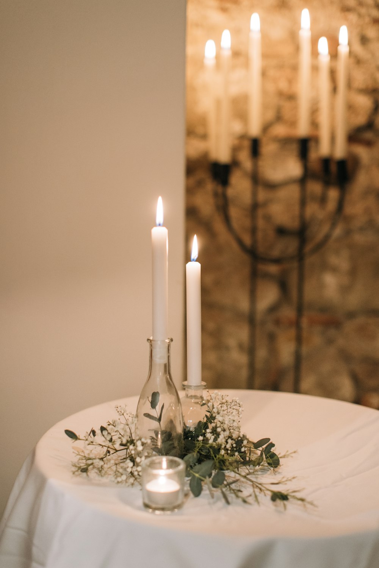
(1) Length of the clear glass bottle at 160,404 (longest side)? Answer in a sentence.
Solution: It comes to about 0.18 m.
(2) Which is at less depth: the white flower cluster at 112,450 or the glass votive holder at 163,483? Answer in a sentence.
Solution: The nearer one is the glass votive holder.
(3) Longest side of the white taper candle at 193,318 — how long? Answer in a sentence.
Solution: My estimate is 0.24 m.
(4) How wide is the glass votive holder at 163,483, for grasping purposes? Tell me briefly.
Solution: Maybe 0.06 m.
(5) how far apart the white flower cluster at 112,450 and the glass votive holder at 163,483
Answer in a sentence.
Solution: The distance is about 0.21 m.
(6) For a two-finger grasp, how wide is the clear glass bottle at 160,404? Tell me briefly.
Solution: Roughly 0.07 m.
